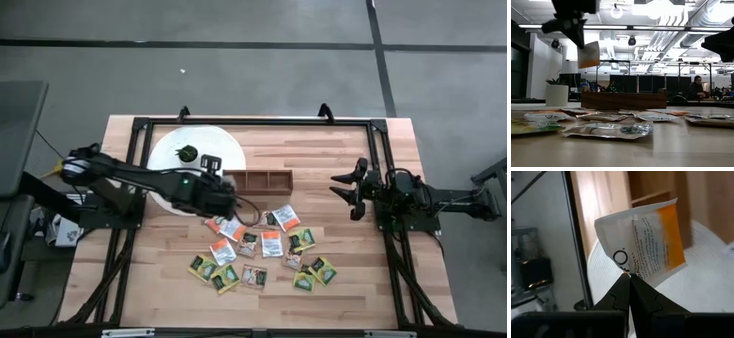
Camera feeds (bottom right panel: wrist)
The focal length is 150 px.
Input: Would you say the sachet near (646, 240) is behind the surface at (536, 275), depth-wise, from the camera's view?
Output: Nope.
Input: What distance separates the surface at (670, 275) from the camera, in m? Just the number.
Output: 0.14
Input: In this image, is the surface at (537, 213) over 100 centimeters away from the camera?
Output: Yep.
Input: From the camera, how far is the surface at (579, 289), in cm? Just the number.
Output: 212
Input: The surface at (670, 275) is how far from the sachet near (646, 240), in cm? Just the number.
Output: 4
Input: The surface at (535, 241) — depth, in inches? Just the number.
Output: 107
